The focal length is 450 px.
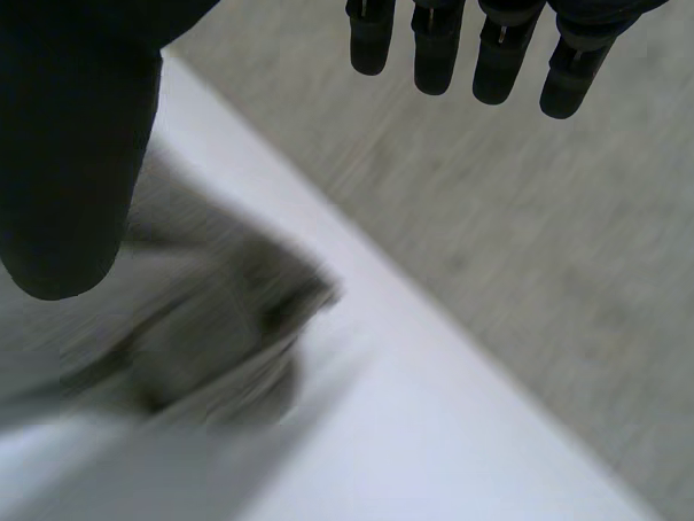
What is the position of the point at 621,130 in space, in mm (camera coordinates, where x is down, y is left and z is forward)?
(-154, -323, 525)

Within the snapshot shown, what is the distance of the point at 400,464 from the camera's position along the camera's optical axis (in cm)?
35.2

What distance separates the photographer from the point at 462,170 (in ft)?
1.993

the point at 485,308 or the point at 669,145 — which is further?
the point at 485,308

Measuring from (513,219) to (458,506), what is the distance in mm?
366

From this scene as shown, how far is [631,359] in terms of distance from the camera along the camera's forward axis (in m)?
0.562

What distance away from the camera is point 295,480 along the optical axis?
282 millimetres

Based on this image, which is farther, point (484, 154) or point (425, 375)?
point (484, 154)

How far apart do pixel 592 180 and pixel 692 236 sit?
125mm

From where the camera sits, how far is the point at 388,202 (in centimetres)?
65.7

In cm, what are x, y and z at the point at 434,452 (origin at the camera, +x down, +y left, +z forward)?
(16.6, -7.5, 39.0)

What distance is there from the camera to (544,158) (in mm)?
564

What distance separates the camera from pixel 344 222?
682 mm

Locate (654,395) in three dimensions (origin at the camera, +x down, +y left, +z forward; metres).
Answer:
(0.168, -0.384, 0.558)

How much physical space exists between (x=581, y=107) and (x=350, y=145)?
306 mm

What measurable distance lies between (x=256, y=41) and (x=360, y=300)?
0.456m

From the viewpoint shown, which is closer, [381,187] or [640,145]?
[640,145]

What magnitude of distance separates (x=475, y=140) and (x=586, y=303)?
254 millimetres

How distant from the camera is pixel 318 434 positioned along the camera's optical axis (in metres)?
0.321

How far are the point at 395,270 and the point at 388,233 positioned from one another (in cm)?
5.5

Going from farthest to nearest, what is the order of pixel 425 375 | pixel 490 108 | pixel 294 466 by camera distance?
1. pixel 490 108
2. pixel 425 375
3. pixel 294 466

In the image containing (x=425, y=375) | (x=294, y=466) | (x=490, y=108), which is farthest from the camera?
(x=490, y=108)

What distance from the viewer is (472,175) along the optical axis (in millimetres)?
603
